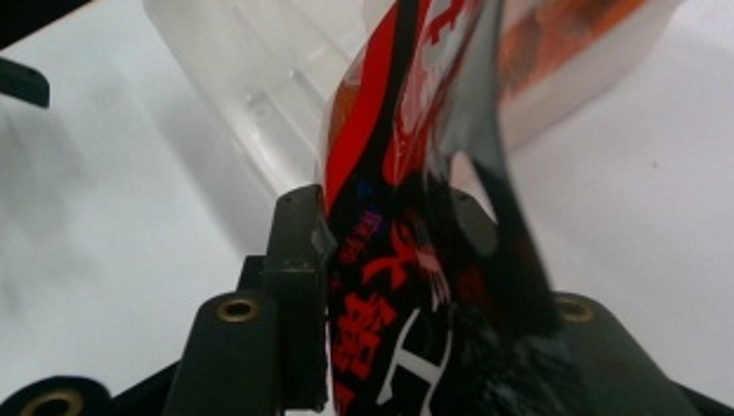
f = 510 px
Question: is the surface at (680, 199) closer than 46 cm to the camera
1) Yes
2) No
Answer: 1)

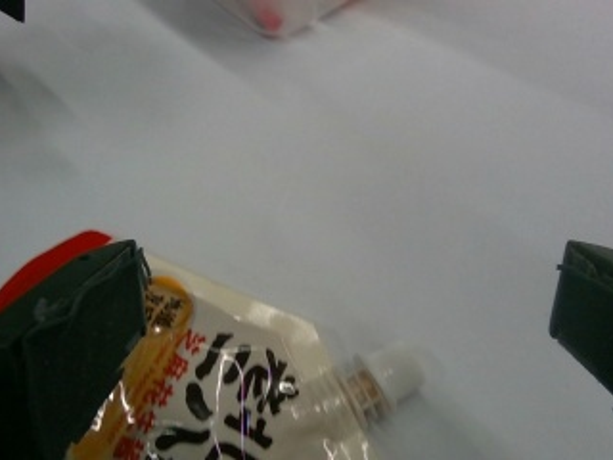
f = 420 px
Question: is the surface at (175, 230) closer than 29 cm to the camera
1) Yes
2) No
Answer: 1)

